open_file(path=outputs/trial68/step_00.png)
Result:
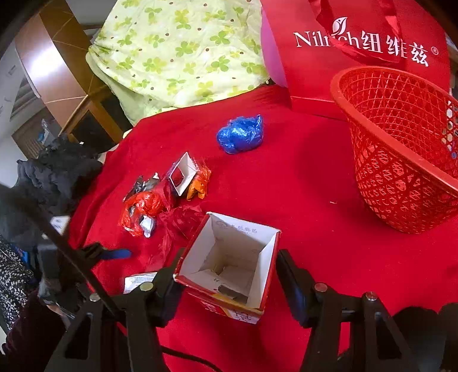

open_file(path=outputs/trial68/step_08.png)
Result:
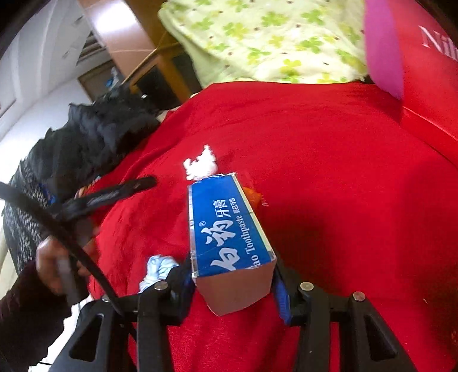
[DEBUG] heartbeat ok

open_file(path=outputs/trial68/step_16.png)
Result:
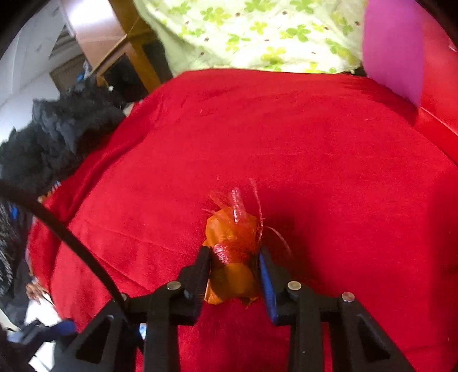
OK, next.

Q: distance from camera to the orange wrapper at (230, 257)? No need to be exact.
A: 4 inches.
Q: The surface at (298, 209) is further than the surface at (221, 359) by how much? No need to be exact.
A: 3 inches.
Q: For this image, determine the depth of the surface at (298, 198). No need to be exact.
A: 6 inches.
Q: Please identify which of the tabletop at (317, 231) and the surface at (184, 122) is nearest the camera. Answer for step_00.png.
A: The tabletop at (317, 231).
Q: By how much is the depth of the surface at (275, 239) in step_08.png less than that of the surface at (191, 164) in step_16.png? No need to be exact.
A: 4 inches.
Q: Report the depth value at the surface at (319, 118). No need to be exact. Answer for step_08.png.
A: 13 inches.
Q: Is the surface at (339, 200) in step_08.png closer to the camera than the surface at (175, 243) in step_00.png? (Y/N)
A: Y.
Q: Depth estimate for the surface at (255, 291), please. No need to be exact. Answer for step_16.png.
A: 4 inches.
